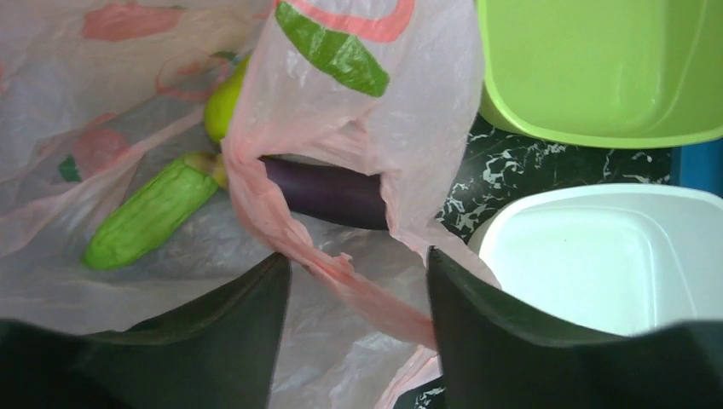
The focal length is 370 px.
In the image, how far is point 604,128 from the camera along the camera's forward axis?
0.395m

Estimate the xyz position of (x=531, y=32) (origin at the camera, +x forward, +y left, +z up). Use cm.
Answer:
(38.5, -17.8, 18.4)

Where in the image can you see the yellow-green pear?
(223,104)

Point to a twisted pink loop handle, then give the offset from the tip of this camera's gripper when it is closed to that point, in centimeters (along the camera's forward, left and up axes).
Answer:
(341, 273), offset (-1.4, 0.6, -0.5)

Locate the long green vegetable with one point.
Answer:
(149, 217)

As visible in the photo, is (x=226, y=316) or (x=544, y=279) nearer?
(x=226, y=316)

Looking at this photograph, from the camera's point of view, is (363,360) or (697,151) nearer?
(363,360)

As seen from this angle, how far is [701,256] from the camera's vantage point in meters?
0.370

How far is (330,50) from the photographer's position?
10.6 centimetres

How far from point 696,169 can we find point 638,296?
157 mm

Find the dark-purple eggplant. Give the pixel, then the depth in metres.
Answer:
[327, 192], 0.306 metres

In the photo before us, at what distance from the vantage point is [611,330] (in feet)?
1.332

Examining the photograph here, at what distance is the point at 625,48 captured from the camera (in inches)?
15.84

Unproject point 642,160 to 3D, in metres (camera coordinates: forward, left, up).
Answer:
(0.412, -0.316, 0.054)

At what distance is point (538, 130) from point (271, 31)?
0.265m

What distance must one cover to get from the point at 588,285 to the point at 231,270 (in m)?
0.374

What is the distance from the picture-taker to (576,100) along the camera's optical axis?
39.3cm

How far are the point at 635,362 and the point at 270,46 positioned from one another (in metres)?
0.106

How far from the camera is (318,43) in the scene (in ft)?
0.343

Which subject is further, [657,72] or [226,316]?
[657,72]

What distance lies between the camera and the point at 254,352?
0.321ft
